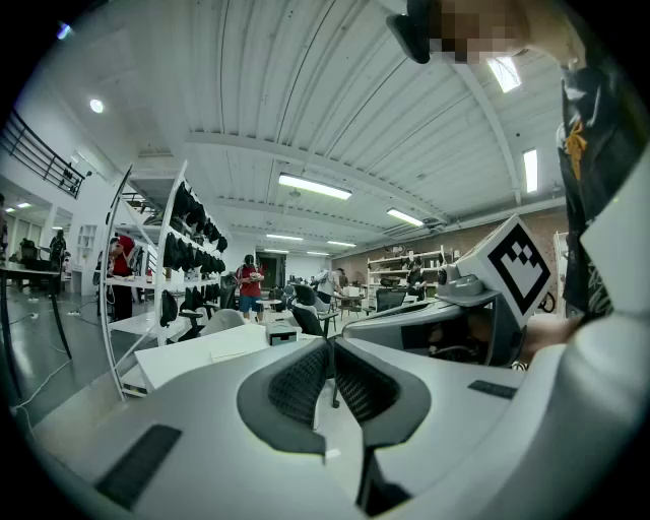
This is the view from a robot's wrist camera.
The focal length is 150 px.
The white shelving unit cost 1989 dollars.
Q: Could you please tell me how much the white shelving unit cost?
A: 1989 dollars.
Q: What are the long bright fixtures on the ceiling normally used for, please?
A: Lighting the room.
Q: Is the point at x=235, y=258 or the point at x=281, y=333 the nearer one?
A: point at x=281, y=333
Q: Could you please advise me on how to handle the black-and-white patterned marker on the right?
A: Hold it by its edges and keep the printed pattern clean and uncovered.
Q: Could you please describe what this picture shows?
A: A fisheye view of a large indoor workspace with a white ribbed ceiling, bright ceiling lights, shelving with dark items on it, several people in the background, and a person leaning in at the upper right.
